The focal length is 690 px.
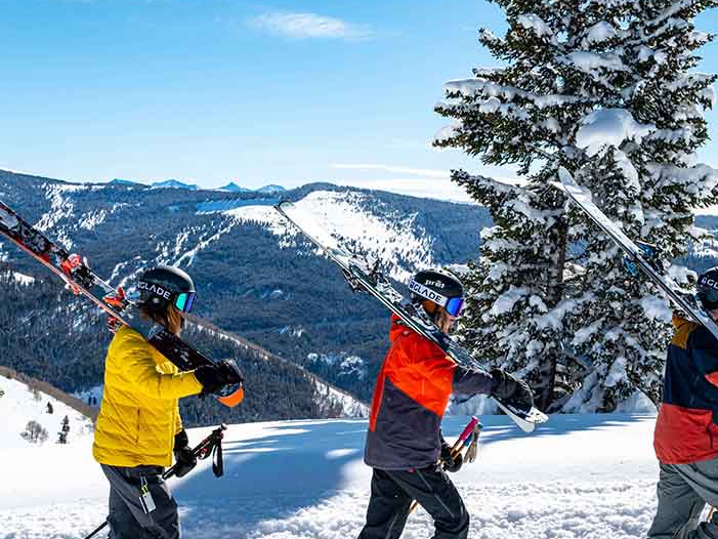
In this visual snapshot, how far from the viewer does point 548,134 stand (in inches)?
561

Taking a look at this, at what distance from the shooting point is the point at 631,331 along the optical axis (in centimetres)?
1358

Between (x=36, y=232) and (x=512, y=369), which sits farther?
(x=512, y=369)

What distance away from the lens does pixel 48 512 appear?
235 inches

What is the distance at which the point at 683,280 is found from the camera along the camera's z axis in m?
12.5

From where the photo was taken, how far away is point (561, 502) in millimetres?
5865

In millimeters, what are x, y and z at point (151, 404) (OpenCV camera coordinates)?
(-1211, 785, 3993)

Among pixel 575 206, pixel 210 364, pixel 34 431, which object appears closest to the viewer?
pixel 210 364

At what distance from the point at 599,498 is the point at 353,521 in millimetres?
2150

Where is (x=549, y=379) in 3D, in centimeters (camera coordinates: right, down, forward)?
(397, 230, 1430)

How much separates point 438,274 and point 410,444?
107cm

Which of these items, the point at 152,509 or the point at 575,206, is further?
the point at 575,206

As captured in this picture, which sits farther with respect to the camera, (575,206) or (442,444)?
(575,206)

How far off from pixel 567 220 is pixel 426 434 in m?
10.2

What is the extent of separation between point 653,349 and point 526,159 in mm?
4700

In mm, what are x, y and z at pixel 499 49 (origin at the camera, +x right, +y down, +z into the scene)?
(3112, -4870, 15317)

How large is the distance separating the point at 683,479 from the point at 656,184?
10.7 metres

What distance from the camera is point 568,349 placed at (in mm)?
14328

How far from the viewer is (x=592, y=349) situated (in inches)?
531

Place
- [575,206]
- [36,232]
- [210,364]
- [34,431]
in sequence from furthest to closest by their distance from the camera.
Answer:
[34,431] > [575,206] > [36,232] > [210,364]

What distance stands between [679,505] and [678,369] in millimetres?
890

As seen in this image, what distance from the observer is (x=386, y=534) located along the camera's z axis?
14.1 feet

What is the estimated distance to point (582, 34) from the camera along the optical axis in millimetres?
14215
